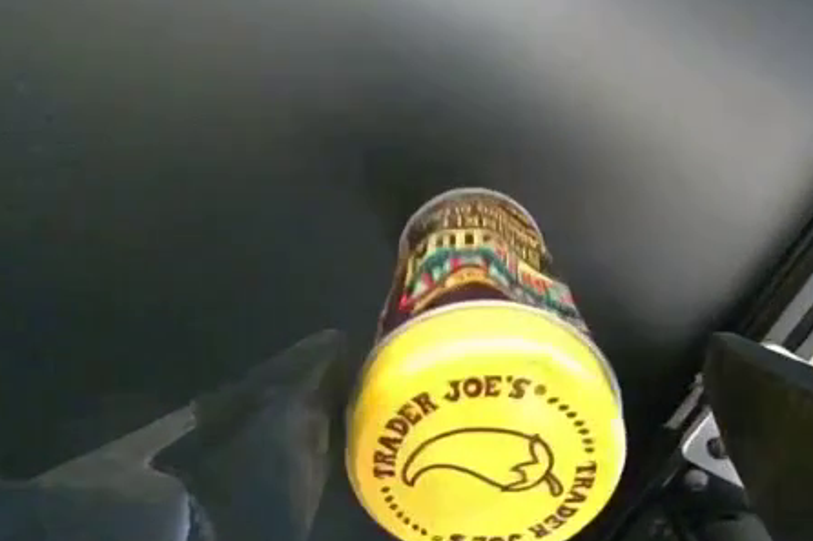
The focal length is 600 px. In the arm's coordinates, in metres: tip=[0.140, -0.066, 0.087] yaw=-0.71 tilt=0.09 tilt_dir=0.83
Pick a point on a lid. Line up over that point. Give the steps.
Lid: at (487, 439)
Where the gripper would land: (533, 357)
Gap right in the image ≈ -0.008 m
Gap up in the image ≈ -0.007 m
Image right, in the arm's axes = (cos(yaw), sin(yaw)) = (cos(-0.71), sin(-0.71)) = (0.758, -0.652)
Image up, in the arm's axes = (-sin(yaw), cos(yaw)) = (0.652, 0.758)
Move = gap right × image right + gap up × image up = -0.008 × (0.758, -0.652) + (-0.007) × (0.652, 0.758) = (-0.011, 0.000) m
New position = tip + move = (0.140, -0.066) + (-0.011, 0.000) = (0.129, -0.066) m
Distance to move = √((-0.011)² + 0.000²) = 0.011 m
Lined up before moving (within 0.02 m)? 0.011 < 0.02, so yes
